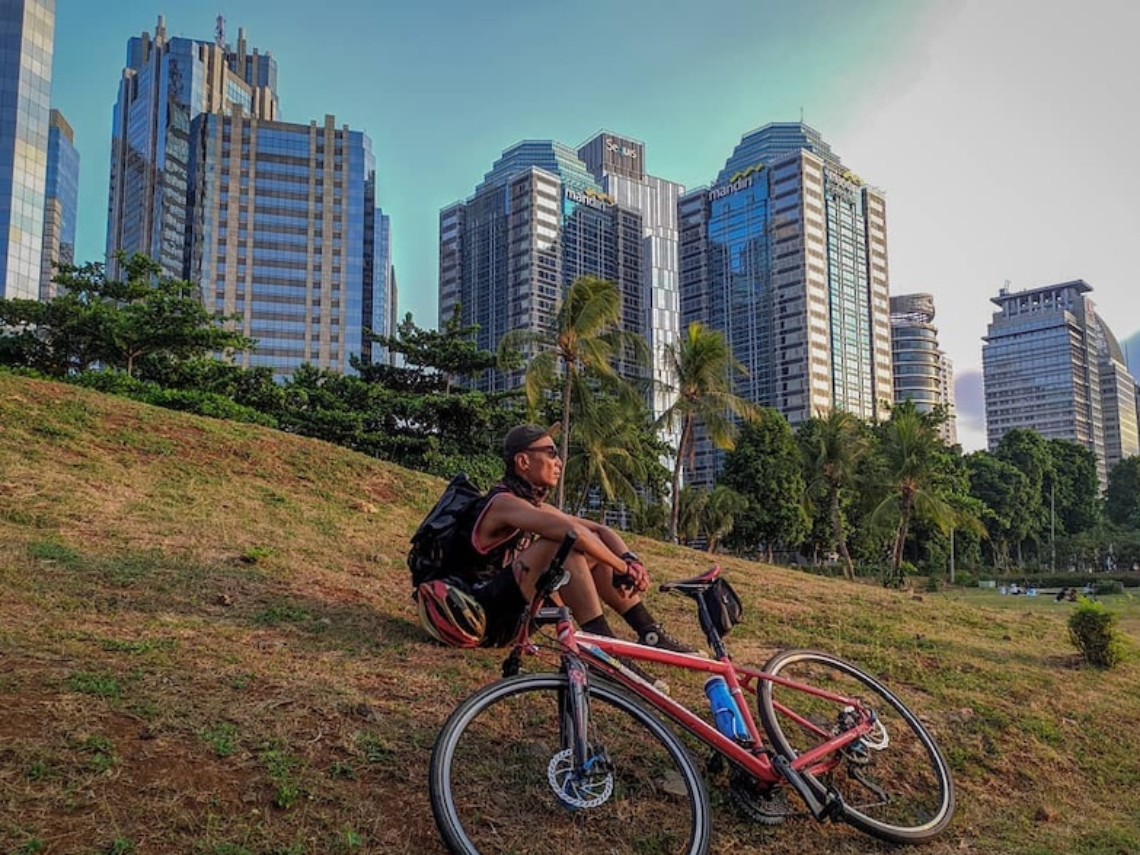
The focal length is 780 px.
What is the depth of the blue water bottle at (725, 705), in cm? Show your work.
Endpoints: (712, 677), (738, 742)
Physical span ≈ 31.4 cm
Span in pixels = √((738 − 712)² + (742 − 677)²) = 70 px
Depth = focal length × physical span / span in pixels = 780 × 31.4 / 70 = 349.9 cm
